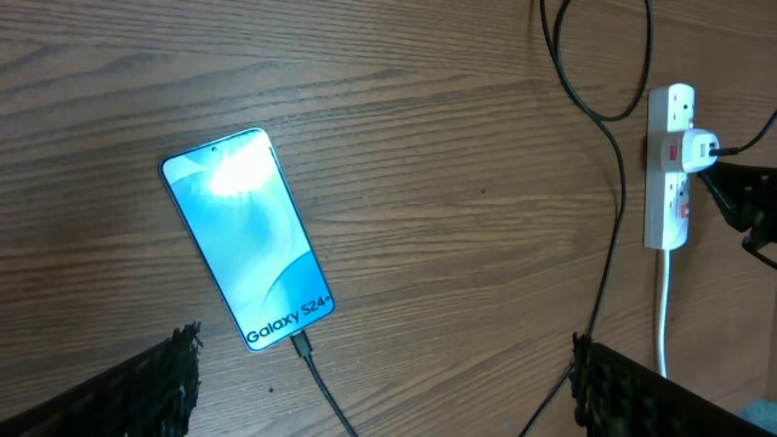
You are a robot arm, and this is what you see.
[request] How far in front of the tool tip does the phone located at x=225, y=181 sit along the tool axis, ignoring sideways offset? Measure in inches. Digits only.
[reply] 7.5
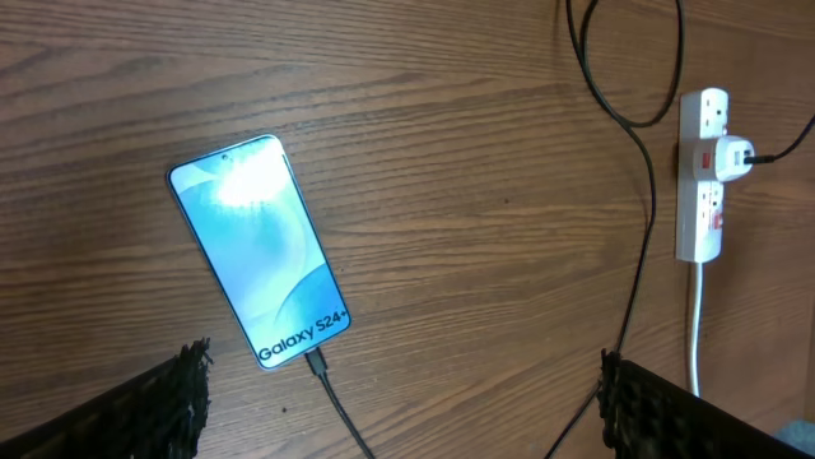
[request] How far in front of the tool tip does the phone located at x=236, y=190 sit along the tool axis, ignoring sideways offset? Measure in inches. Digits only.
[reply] 7.5
